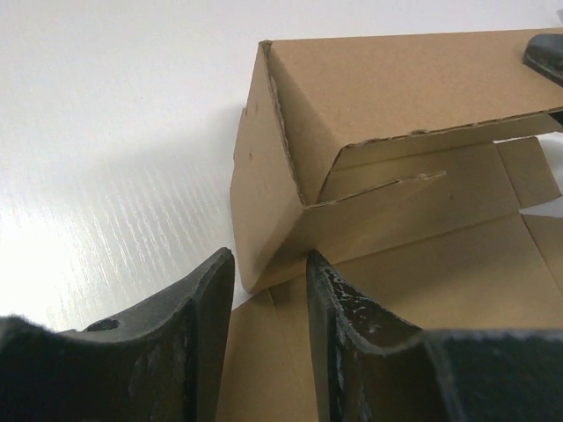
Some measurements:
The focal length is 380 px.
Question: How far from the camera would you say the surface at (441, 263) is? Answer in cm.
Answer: 20.7 cm

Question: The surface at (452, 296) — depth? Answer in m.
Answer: 0.201 m

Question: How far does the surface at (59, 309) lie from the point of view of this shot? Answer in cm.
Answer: 15.3 cm

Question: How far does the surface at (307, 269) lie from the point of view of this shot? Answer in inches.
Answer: 5.6 in

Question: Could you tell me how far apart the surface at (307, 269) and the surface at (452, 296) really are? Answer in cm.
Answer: 10.4 cm

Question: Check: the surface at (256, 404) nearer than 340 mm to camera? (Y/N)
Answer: Y

